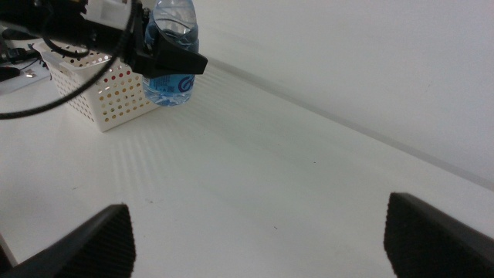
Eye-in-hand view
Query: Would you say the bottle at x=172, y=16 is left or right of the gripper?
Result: left
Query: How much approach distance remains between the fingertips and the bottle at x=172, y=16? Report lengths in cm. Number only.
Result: 28.3
